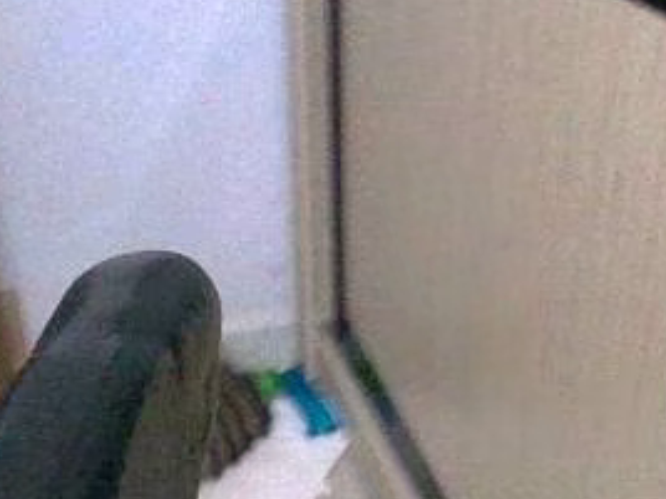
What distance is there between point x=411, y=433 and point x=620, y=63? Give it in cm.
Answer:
56.4
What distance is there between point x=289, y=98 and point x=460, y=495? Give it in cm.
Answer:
50.1
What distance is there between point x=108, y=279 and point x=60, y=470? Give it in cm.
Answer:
2.9
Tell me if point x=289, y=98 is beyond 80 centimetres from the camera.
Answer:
Yes.
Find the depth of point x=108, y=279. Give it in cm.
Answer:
9.1
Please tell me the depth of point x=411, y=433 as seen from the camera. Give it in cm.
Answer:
105.1
